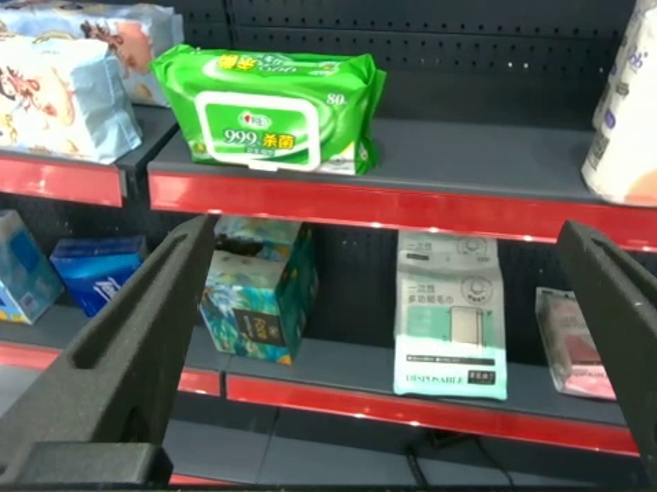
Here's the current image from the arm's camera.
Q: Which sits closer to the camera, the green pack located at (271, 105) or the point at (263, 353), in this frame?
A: The green pack located at (271, 105)
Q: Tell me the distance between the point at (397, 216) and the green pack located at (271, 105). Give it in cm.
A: Around 15.4 centimetres
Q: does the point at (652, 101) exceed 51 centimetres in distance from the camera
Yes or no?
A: No
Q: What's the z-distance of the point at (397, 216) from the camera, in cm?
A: Around 43.7 centimetres
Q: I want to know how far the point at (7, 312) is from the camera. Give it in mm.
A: Around 786 millimetres
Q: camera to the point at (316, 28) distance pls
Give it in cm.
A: Around 63.2 centimetres
